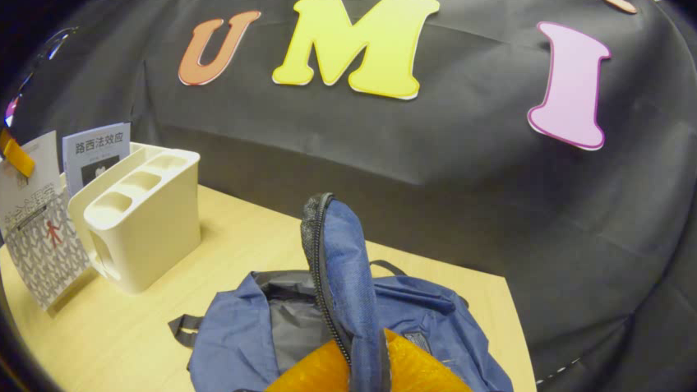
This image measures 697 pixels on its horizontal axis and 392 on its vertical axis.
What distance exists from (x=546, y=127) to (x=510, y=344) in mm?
444

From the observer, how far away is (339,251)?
147 mm

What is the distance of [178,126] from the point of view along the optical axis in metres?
0.733

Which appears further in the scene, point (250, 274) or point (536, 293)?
point (536, 293)

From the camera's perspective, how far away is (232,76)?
64.0cm

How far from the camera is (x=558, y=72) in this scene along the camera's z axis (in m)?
0.340

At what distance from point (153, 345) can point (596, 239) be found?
0.804m

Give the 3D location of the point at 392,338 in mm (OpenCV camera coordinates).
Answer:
(23, 85, 124)

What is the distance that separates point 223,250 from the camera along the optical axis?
48.2cm

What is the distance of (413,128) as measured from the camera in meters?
0.500

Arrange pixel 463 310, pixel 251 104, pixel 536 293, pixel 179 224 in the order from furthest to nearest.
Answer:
pixel 251 104 → pixel 536 293 → pixel 179 224 → pixel 463 310

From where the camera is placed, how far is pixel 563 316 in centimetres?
42.6

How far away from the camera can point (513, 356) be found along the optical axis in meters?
0.307

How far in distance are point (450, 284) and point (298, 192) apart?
0.412 metres

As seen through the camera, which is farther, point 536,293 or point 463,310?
point 536,293

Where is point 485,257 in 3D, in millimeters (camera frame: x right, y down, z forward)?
(300, 144, 524)

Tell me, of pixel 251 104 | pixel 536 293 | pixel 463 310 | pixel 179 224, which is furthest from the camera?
pixel 251 104

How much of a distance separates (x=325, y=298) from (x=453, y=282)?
0.461 meters

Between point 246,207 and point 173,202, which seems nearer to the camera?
point 173,202

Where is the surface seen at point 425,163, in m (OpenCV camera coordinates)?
(0.145, -0.075, 0.503)

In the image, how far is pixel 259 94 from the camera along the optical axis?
62.6 centimetres

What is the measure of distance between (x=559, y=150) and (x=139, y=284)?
0.752 meters

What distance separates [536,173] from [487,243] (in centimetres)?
19.8
